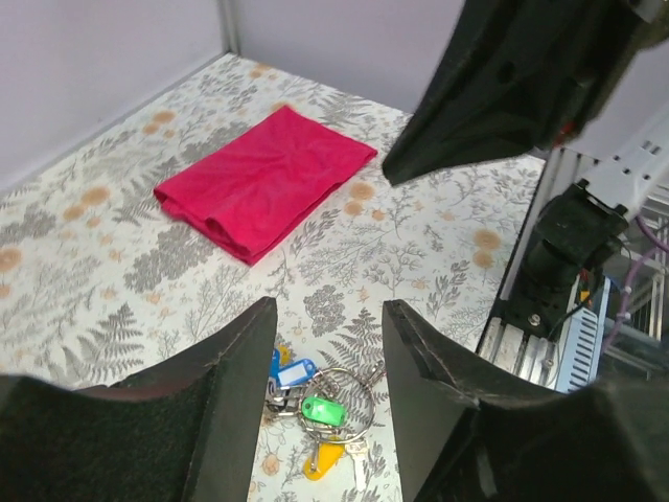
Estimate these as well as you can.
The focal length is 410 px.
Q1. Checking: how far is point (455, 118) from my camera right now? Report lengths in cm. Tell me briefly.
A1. Estimated at 19.0 cm.

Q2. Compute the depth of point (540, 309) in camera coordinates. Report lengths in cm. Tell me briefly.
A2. About 51.3 cm.

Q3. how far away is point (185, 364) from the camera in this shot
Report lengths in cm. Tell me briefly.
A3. Roughly 8.4 cm.

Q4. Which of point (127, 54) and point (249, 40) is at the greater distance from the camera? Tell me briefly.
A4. Farther: point (249, 40)

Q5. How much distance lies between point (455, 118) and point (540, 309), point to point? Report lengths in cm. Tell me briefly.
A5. Best guess: 40.4 cm.

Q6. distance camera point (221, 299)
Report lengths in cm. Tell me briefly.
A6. Depth: 51.4 cm.

